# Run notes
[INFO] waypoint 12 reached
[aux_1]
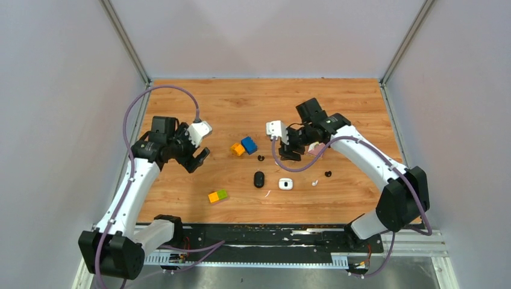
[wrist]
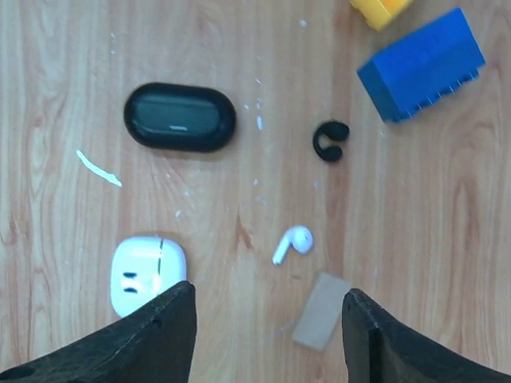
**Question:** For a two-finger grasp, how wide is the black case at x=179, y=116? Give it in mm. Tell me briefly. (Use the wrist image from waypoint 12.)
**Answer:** Somewhere near 38 mm.

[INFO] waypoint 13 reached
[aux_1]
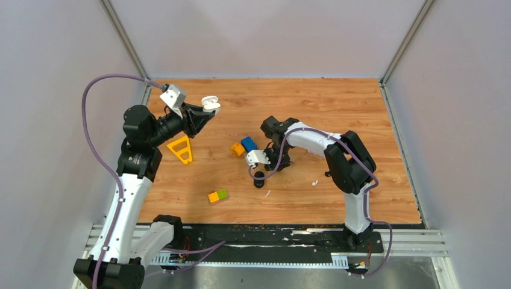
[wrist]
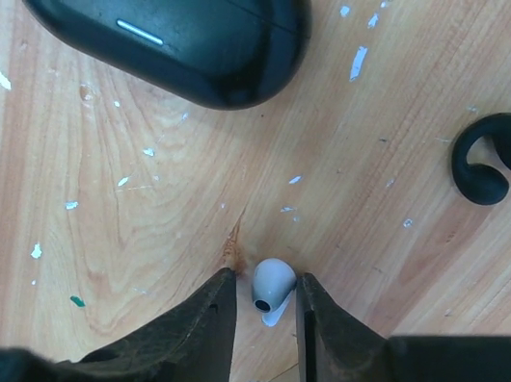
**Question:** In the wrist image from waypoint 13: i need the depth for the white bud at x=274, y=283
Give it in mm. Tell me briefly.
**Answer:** Approximately 143 mm.

